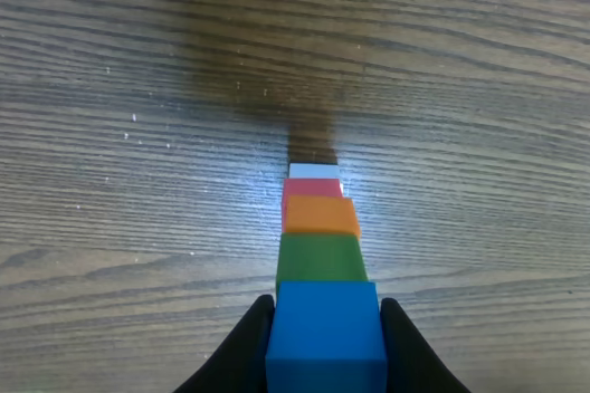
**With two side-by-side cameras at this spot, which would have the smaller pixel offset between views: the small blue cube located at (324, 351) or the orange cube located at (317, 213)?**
The orange cube

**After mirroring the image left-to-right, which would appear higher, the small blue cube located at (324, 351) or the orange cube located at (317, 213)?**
The orange cube

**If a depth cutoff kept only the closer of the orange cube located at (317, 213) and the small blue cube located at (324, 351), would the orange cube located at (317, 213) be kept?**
No

